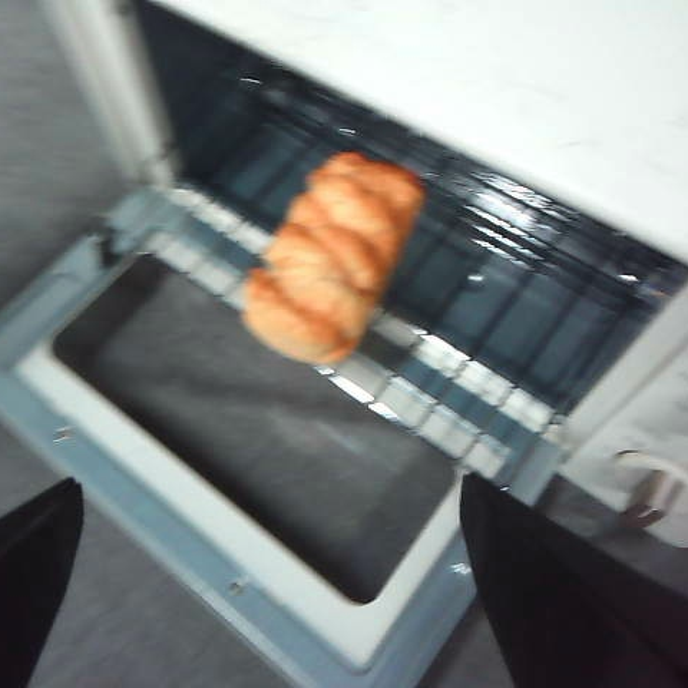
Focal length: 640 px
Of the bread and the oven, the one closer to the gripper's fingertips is the bread.
